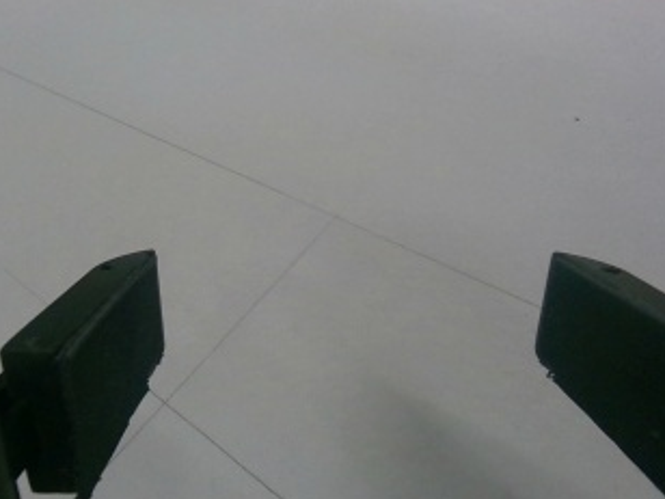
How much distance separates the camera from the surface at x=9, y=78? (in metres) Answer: 0.282 m
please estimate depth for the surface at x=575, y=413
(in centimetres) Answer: 13.4 cm
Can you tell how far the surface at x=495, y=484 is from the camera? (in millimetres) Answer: 123 mm
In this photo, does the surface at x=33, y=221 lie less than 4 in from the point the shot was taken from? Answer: No
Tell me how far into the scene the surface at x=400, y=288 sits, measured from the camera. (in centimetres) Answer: 16.5 cm
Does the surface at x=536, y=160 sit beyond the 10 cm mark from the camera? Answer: Yes
